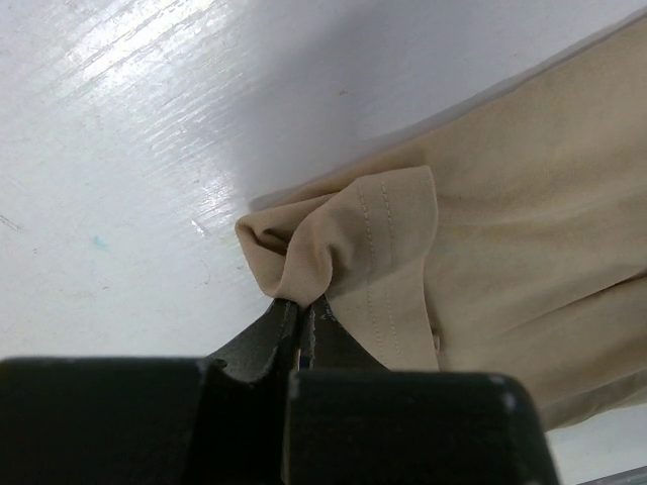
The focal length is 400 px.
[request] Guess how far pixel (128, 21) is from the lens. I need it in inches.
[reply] 4.2in.
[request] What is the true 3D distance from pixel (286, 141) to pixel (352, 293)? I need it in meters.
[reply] 0.066m.
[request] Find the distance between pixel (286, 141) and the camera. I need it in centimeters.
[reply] 13.0cm.
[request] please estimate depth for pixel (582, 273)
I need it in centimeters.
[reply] 16.9cm.
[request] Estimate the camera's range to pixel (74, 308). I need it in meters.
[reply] 0.166m.
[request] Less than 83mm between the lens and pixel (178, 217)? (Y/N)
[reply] N.
